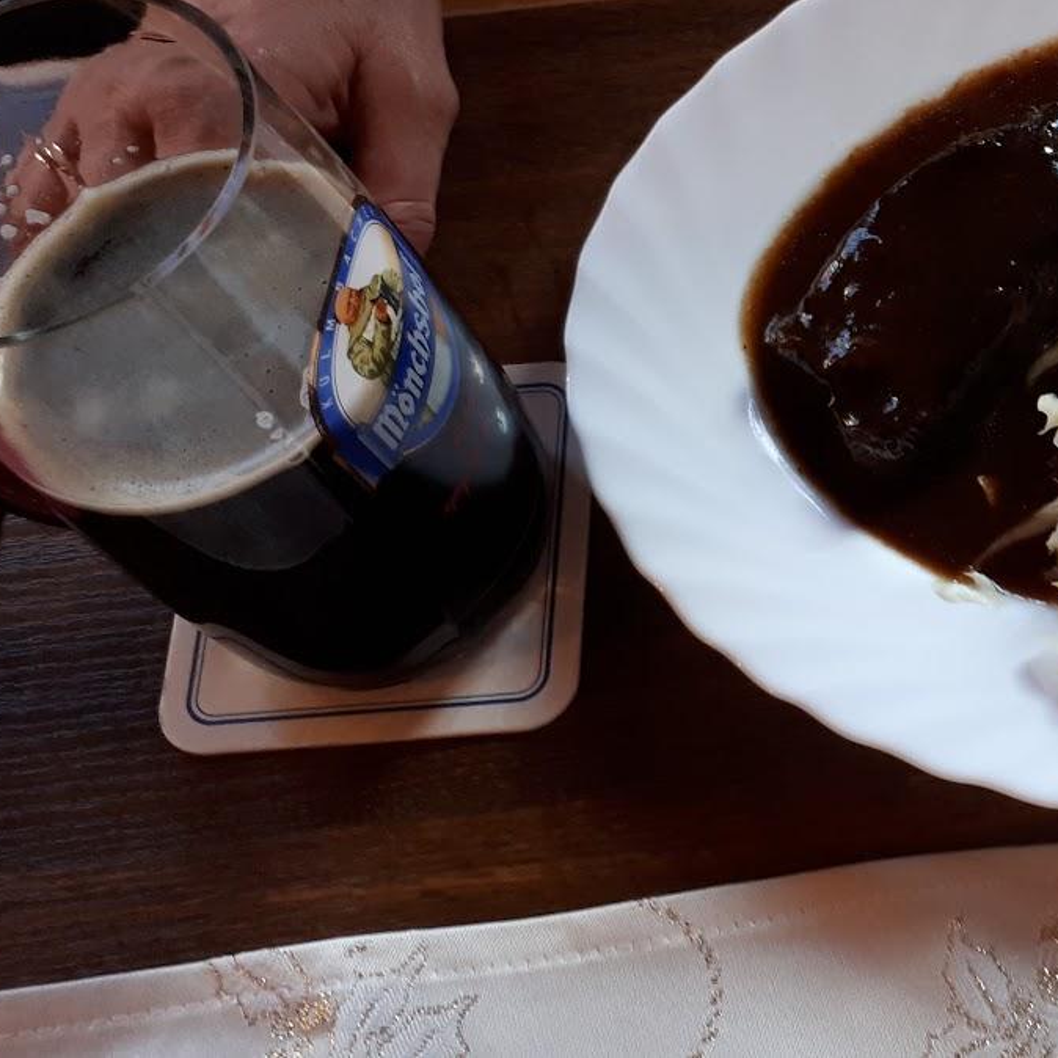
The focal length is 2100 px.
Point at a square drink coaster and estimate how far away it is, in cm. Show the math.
Location: (448, 688)
Endpoints: (187, 751), (586, 556)
Size in the image = √((586 − 187)² + (751 − 556)²) = 444 px
Actual size ≈ 9.9 cm
Depth = focal length × actual size / size in the image = 2100 × 9.9 / 444 = 46.8 cm
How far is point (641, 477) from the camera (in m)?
0.457
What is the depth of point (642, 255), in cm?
49.7
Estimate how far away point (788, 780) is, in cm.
44.0
